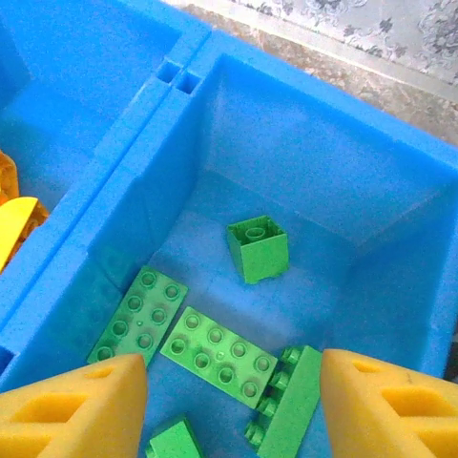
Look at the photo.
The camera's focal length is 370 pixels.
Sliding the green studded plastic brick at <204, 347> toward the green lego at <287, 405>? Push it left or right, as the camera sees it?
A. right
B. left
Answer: A
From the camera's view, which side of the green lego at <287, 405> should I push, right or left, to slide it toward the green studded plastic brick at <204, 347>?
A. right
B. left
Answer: A
